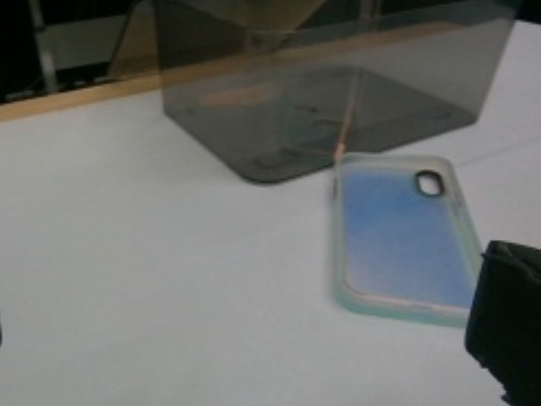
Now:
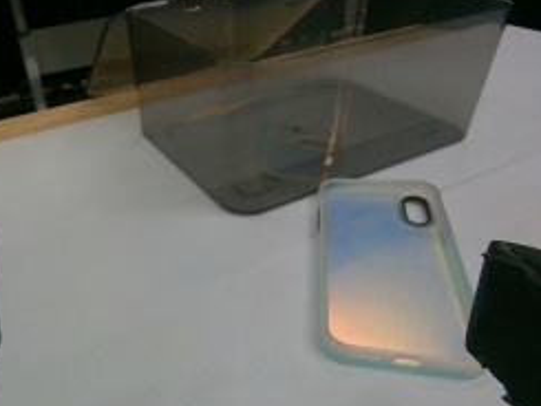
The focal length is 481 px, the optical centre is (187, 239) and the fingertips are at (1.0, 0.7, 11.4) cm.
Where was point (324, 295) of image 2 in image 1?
[341, 253]
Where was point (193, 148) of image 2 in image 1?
[214, 125]
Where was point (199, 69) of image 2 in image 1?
[224, 55]
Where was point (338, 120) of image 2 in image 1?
[353, 104]
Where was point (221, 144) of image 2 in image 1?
[243, 121]
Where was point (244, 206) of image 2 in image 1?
[263, 176]
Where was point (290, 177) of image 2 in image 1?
[308, 151]
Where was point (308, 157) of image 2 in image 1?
[325, 135]
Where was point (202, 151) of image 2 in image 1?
[224, 125]
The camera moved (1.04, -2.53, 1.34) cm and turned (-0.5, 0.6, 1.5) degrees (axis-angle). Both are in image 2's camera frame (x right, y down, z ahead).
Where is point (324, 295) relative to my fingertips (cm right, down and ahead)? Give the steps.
In image 1: (341, 253)
Lens distortion: small
Without the rotation = (341, 253) rotated by (0.5, -0.6, -1.5) degrees = (336, 245)
Shift in y = 245 - 295 = -50 px
Pixels from centre = 245 - 239 = 6 px
Depth = (focal length * move down - pixels from centre * move ahead) / shift = (481 * (-2.53) - 6 * 1.34) / (-50) = (-1216.93 - 8.04) / (-50) = -1224.97 / (-50) = 24.5 cm
Right of the camera = (x - centre x) * depth / focal length = (324 - 187) * 24.5 / 481 = 7.0 cm
Down from the camera = (y - centre y) * depth / focal length = (295 - 239) * 24.5 / 481 = 2.9 cm
Offset = (right, down, depth) - fingertips = (7.0, 2.9, 24.5) - (1.0, 0.7, 11.4) = (6.0, 2.2, 13.1) cm
Between the fingers? no
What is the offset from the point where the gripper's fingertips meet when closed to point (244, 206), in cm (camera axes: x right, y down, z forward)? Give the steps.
In image 1: (263, 176)
Lens distortion: small
Without the rotation = (263, 176) rotated by (0.5, -0.6, -1.5) degrees = (256, 170)
Shift in y = 170 - 206 = -36 px
Pixels from centre = 170 - 239 = -69 px
Depth = (focal length * move down - pixels from centre * move ahead) / shift = (481 * (-2.53) - (-69) * 1.34) / (-36) = (-1216.93 - (-92.46)) / (-36) = -1124.47 / (-36) = 31.2 cm
Right of the camera = (x - centre x) * depth / focal length = (244 - 187) * 31.2 / 481 = 3.7 cm
Down from the camera = (y - centre y) * depth / focal length = (206 - 239) * 31.2 / 481 = -2.1 cm
Offset = (right, down, depth) - fingertips = (3.7, -2.1, 31.2) - (1.0, 0.7, 11.4) = (2.7, -2.8, 19.8) cm
Between the fingers? no
